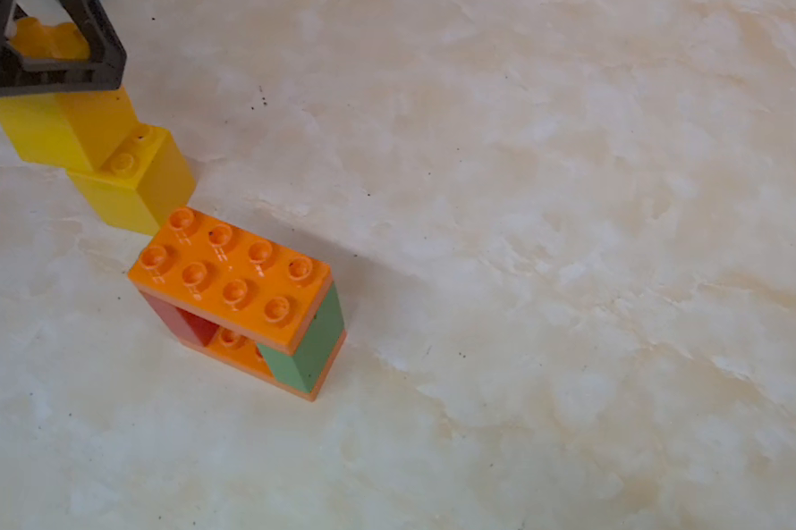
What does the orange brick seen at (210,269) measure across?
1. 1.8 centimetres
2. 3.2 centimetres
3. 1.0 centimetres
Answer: 2. 3.2 centimetres
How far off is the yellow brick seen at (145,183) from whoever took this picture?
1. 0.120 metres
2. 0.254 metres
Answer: 2. 0.254 metres
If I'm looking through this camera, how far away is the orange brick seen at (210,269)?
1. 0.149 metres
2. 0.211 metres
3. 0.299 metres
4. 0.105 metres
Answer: 2. 0.211 metres
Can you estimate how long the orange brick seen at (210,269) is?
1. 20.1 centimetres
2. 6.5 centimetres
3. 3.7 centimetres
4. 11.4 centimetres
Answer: 2. 6.5 centimetres
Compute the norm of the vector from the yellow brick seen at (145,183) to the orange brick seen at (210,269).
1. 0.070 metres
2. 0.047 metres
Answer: 1. 0.070 metres
